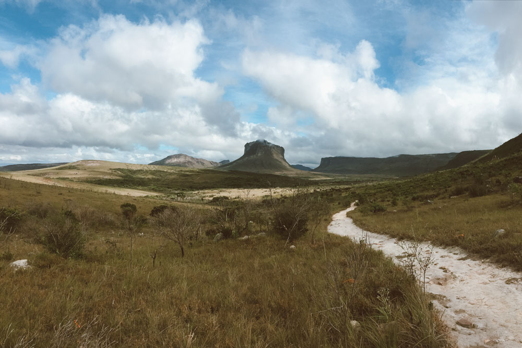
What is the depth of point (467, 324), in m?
3.373
